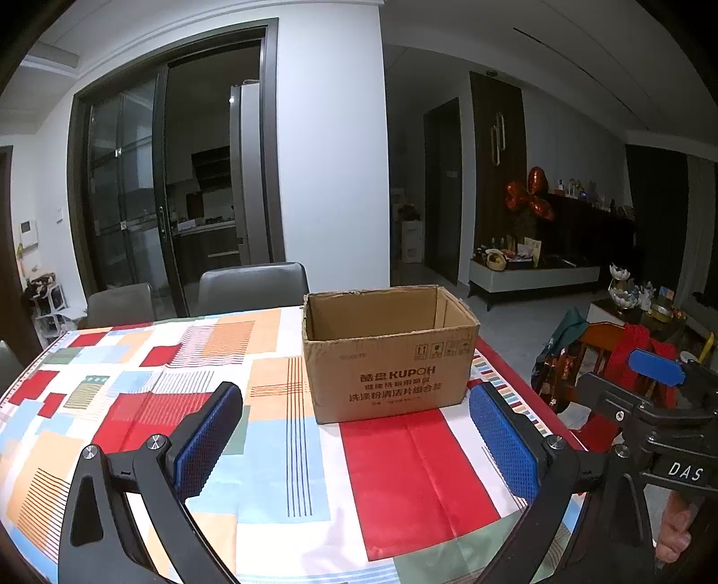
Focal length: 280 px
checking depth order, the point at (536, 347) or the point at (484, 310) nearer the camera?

point at (536, 347)

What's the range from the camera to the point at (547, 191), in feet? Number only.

7.3

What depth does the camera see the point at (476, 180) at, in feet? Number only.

7.3

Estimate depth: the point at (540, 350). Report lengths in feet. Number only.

5.6

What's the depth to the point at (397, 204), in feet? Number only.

12.6

